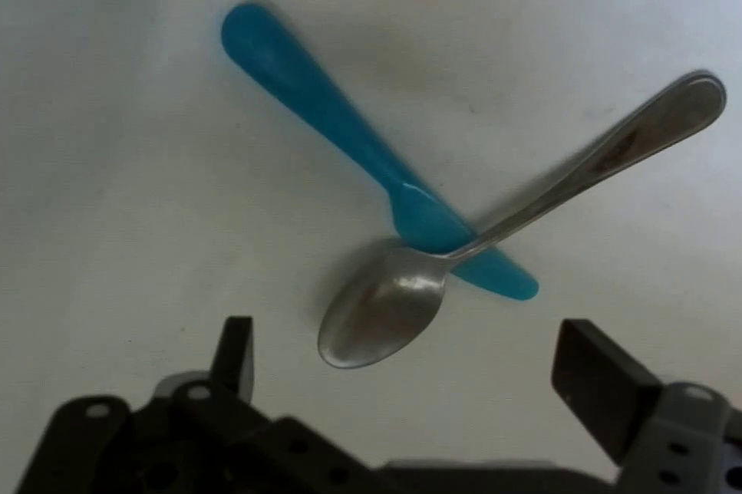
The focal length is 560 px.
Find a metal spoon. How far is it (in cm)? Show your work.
Location: (384, 307)
Edges: (319, 353), (706, 72)
Size in pixels = sqrt((706 - 319)^2 + (353 - 72)^2) = 478 px
Real size: about 19.4 cm
Depth = focal length * real size / size in pixels = 560 * 19.4 / 478 = 22.7 cm
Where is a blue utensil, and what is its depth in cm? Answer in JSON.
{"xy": [265, 51], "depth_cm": 21.0}
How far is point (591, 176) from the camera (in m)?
0.237
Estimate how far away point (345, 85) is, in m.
0.221
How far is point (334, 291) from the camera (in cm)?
24.7
